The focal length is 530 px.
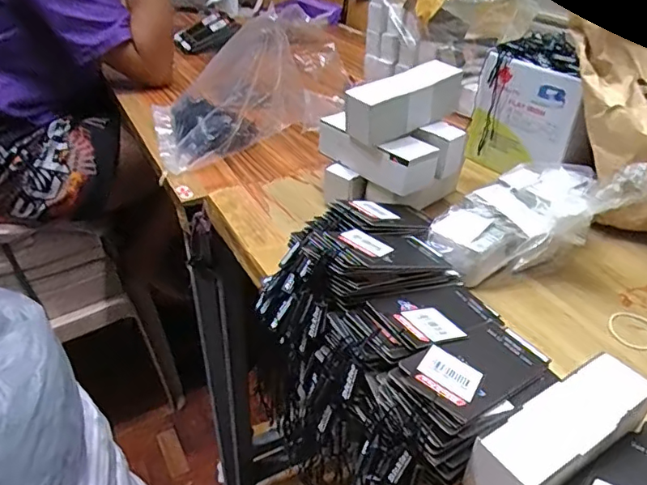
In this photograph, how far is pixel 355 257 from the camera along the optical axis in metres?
0.363

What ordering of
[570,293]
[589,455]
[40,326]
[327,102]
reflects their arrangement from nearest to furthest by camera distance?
[589,455]
[570,293]
[40,326]
[327,102]

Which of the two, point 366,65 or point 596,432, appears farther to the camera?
point 366,65

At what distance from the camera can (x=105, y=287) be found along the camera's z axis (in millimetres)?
1164

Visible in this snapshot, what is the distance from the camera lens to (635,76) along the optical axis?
51.0 centimetres

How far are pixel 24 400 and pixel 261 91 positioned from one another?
44.3 centimetres

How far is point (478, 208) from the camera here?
0.489 m

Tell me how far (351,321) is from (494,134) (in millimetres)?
387

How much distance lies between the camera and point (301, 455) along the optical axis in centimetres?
86.7

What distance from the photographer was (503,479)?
0.299m

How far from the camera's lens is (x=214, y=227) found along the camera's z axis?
0.581m

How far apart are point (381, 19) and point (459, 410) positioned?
0.774 meters

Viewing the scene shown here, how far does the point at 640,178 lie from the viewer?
0.410m

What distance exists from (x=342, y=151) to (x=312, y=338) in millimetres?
232

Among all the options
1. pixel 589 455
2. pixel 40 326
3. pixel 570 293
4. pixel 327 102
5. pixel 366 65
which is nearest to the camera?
pixel 589 455

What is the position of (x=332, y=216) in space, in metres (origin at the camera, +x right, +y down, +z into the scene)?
(0.008, -0.022, 0.449)

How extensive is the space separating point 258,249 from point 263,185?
0.133m

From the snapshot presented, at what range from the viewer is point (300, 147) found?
71.6 centimetres

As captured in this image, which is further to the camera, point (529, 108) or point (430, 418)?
point (529, 108)

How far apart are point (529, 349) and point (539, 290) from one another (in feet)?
0.358

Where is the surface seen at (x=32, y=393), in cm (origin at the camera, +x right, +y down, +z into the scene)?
(-25.1, 13.0, 45.3)

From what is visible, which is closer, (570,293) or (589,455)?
(589,455)

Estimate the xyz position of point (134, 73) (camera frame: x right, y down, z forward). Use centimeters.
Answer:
(-32.7, -29.3, 91.3)
